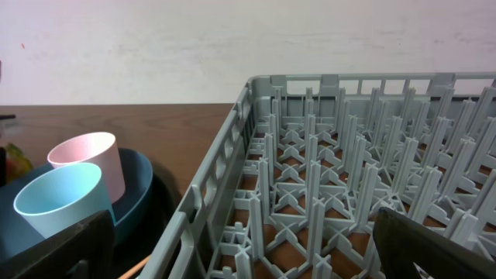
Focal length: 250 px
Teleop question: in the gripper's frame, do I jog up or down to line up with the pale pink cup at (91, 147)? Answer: down
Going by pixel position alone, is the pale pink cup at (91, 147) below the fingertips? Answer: nope
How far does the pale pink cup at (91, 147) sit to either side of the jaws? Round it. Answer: left: 0.20 meters
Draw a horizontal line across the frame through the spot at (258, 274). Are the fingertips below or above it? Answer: above
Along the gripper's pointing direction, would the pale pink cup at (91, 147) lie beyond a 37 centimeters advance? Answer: nope
